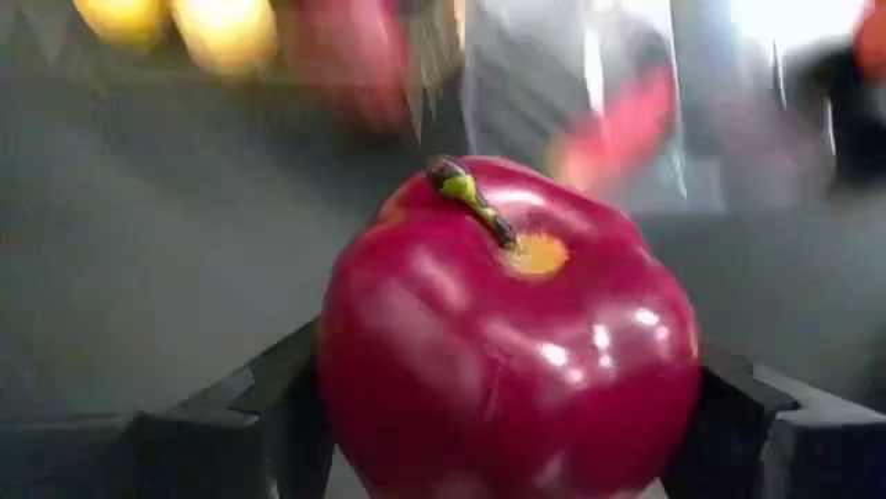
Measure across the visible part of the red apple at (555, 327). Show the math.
True size ≈ 6.1 cm
Edge pixels: (321, 327), (697, 327)
Apparent size = 697 − 321 = 376 px
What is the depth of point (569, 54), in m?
0.334
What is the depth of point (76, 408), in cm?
27.8
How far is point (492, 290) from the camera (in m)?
0.066
